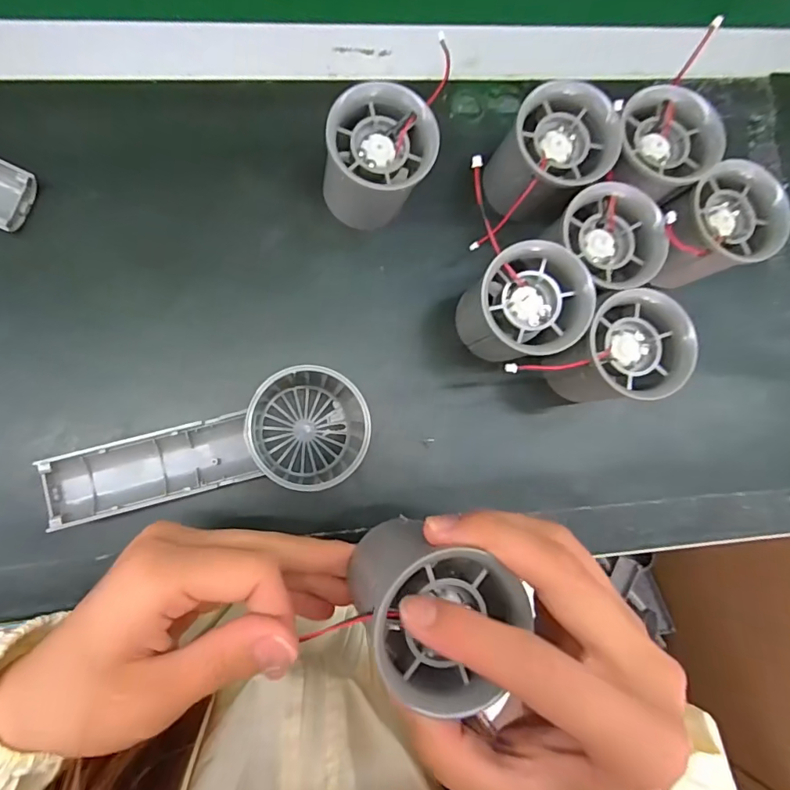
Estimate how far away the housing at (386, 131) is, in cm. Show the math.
Edges: (441, 31), (350, 227)
True span: about 11.9 cm
Apparent span = sqrt((441 - 350)^2 + (227 - 31)^2) = 216 px
Focal length: about 470 px
Distance = focal length * true span / apparent span = 470 * 11.9 / 216 = 25.9 cm
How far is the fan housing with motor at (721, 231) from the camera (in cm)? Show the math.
Edges: (666, 220), (789, 220)
True span: about 7.3 cm
Apparent span = 789 - 666 = 123 px
Distance = focal length * true span / apparent span = 470 * 7.3 / 123 = 27.9 cm
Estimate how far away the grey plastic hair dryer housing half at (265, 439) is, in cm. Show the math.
Edges: (35, 467), (370, 415)
True span: about 17.3 cm
Apparent span = sqrt((370 - 35)^2 + (467 - 415)^2) = 339 px
Distance = focal length * true span / apparent span = 470 * 17.3 / 339 = 24.0 cm
